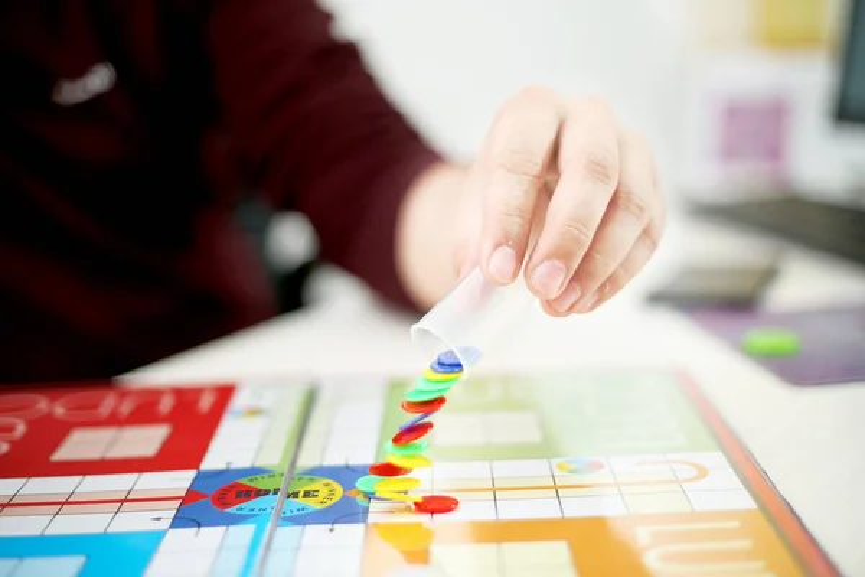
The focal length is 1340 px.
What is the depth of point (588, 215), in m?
0.520
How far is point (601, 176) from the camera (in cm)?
53.2
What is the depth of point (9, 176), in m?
0.731
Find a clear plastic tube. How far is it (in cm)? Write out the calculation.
Pixel: (472, 319)
Opposite edges: (420, 346), (528, 289)
Span in pixels = √((528 − 420)² + (346 − 289)²) = 122 px
Physical span ≈ 4.8 cm
Distance from the camera = focal length × physical span ÷ span in pixels = 1340 × 4.8 ÷ 122 = 52.7 cm
